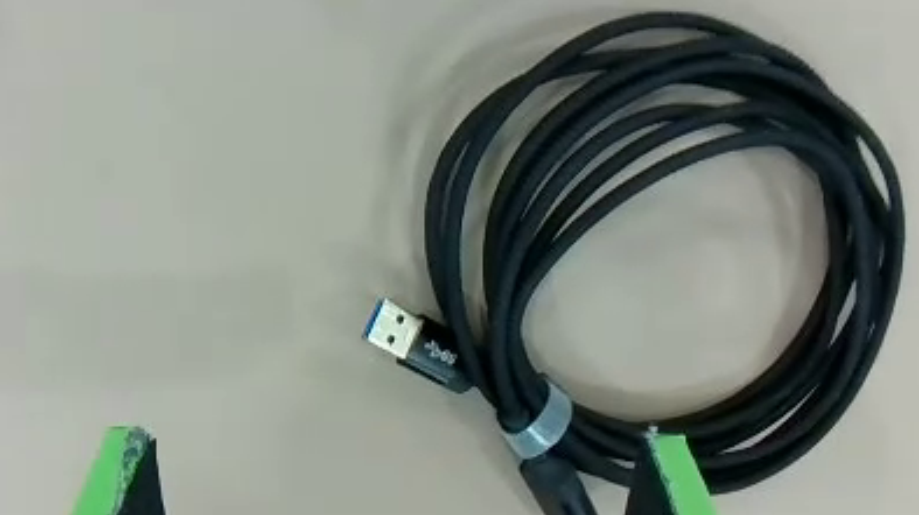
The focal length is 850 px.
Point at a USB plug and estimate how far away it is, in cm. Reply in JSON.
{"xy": [404, 334], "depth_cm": 21.7}
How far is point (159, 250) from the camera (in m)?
0.224
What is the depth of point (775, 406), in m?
0.229
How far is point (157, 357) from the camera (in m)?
0.234
